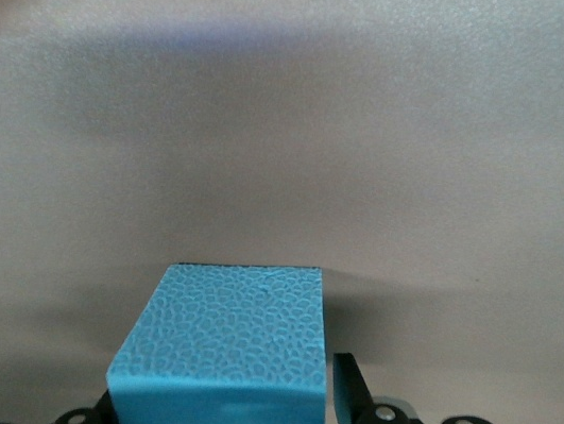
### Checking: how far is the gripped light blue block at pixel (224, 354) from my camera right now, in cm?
11.3

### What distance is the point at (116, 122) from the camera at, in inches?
5.5

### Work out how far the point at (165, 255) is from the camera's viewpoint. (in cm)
15.7

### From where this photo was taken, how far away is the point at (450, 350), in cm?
16.3

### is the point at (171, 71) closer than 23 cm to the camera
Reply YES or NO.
YES

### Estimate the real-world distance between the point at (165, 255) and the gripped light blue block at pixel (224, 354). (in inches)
2.3

